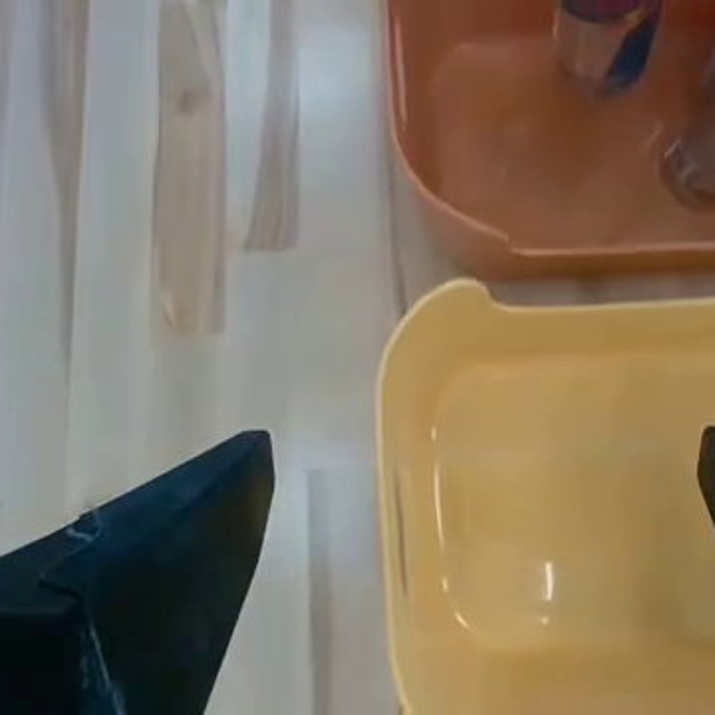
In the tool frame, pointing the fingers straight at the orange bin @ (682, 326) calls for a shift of 4.4 in right and 1.8 in down.
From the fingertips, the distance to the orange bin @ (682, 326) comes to 9.7 in.
